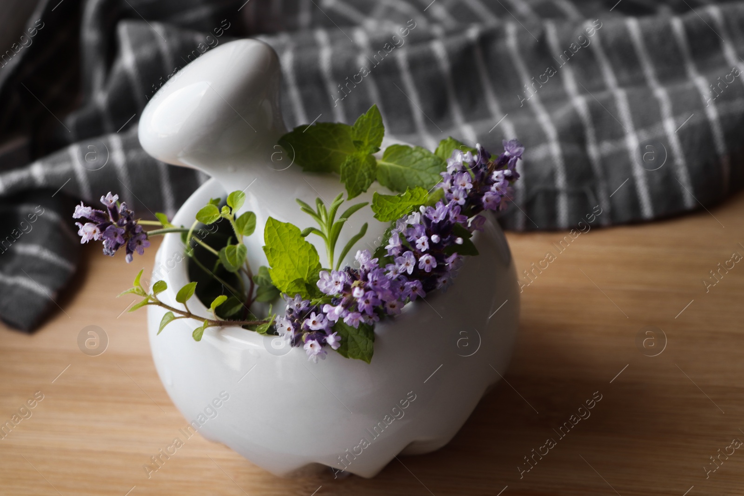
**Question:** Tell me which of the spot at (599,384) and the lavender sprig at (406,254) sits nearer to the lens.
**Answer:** The lavender sprig at (406,254).

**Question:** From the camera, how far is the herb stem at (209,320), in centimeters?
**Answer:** 27.6 cm from the camera.

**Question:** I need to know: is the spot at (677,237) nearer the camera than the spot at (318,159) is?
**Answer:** No.

